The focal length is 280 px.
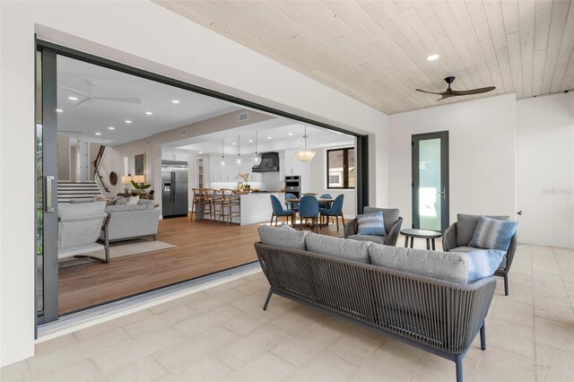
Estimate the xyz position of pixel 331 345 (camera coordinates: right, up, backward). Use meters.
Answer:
(0.32, -1.11, -2.02)

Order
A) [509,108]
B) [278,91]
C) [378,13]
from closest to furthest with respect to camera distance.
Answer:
[378,13], [278,91], [509,108]

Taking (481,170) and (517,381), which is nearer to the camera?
(517,381)

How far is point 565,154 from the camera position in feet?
16.6

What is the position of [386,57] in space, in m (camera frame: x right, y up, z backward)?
(1.26, 1.70, -3.60)

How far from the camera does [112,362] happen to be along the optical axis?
1.82 meters

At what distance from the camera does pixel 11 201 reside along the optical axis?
1.81m

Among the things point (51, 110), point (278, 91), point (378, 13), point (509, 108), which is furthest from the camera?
point (509, 108)

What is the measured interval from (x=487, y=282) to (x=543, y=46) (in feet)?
11.2

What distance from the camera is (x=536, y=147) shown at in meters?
5.34

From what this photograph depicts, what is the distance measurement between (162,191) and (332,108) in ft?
24.5

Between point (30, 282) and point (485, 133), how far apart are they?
6.73 m

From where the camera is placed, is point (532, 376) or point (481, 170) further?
point (481, 170)

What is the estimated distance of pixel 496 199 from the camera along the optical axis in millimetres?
5305

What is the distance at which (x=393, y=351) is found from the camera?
1.96 m

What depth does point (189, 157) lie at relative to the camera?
12.8 m

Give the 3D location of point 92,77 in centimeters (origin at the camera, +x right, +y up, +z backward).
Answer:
(-321, 188, -468)

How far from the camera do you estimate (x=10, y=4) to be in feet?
5.91

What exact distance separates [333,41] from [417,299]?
2.79 meters

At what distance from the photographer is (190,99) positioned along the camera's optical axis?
19.2ft

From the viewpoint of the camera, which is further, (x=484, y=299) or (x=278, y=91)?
(x=278, y=91)

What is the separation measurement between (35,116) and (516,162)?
23.3 ft

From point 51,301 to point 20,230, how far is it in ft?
2.33
